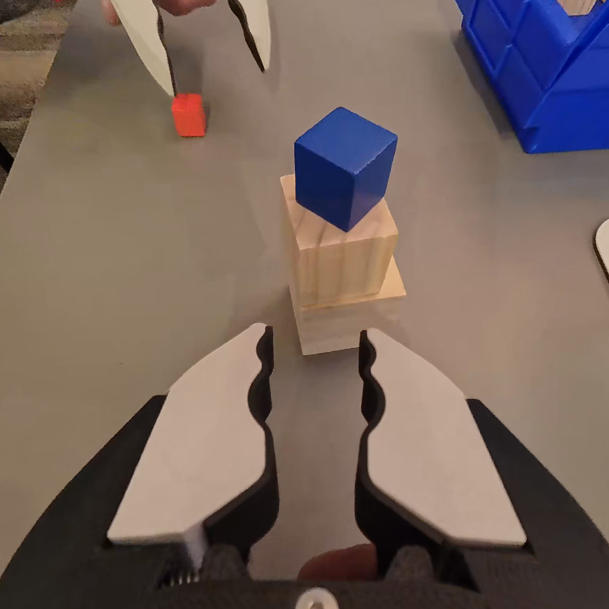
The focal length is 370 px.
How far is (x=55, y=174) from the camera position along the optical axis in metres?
0.293

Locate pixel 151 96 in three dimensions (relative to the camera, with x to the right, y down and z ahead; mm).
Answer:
(-128, -167, 344)

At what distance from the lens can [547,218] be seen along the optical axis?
0.269 m

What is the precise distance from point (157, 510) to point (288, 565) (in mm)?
125

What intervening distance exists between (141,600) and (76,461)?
0.550 feet

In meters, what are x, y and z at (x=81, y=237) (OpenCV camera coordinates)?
(-0.147, -0.040, 0.261)

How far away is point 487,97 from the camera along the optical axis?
34.6cm

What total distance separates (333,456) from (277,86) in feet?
1.039

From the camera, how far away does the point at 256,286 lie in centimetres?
23.9

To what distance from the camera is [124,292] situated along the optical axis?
23.7 cm

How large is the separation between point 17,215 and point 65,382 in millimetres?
137

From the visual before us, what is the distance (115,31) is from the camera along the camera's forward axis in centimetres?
39.9

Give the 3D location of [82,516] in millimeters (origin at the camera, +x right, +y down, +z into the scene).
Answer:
(-39, 38, 62)

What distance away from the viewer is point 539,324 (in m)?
0.222

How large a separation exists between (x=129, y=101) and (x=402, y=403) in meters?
0.356

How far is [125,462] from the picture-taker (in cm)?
7.3

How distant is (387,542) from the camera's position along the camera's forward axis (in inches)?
2.63
